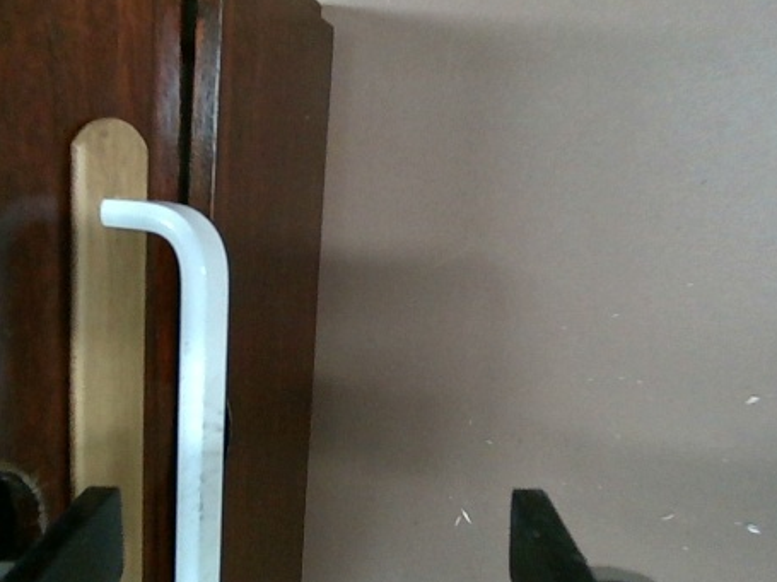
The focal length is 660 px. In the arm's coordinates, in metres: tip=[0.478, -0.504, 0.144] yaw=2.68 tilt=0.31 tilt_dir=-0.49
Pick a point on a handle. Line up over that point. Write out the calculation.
Handle: at (178, 224)
Spot straight below the gripper: (436, 380)
Offset right in the picture ≈ -0.032 m
Offset up in the picture ≈ 0.074 m
Picture right, in the arm's axes = (cos(yaw), sin(yaw)) = (cos(2.68), sin(2.68)) = (-0.895, 0.445)
Picture up, in the arm's axes = (-sin(yaw), cos(yaw)) = (-0.445, -0.895)
Move = offset right * picture right + offset up * picture up = -0.032 * (-0.895, 0.445) + 0.074 * (-0.445, -0.895) = (-0.004, -0.080) m
Target = tip + move = (0.478, -0.504) + (-0.004, -0.080) = (0.474, -0.584) m
Distance to move = sqrt((-0.004)^2 + (-0.080)^2) = 0.080 m
Already lined up (within 0.02 m)? 0.080 >= 0.02, so no
